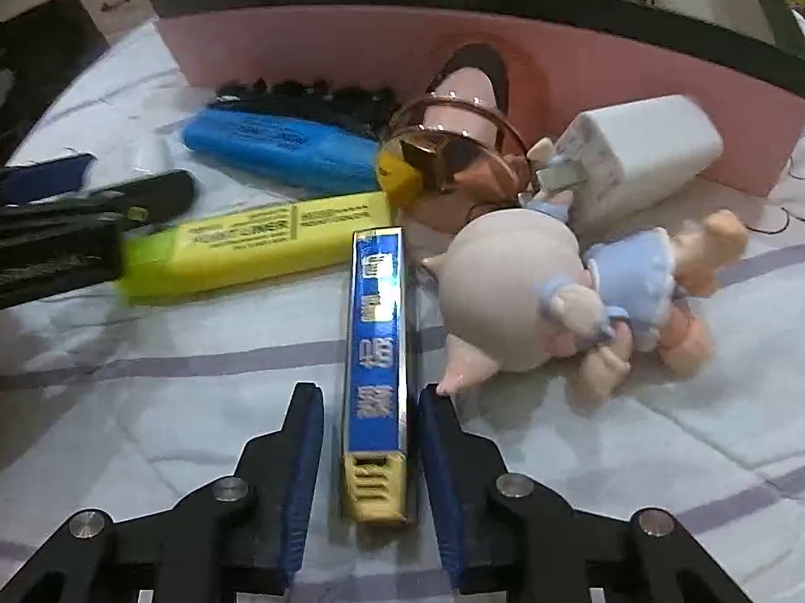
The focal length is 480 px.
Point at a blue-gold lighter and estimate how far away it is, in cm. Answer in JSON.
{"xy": [374, 414], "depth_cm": 10.6}
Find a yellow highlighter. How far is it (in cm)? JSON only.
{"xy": [275, 240], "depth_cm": 14.8}
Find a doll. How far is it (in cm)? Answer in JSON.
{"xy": [521, 299], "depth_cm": 10.2}
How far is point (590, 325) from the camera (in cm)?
9.4
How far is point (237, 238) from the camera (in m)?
0.151
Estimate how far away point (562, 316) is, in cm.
9.6
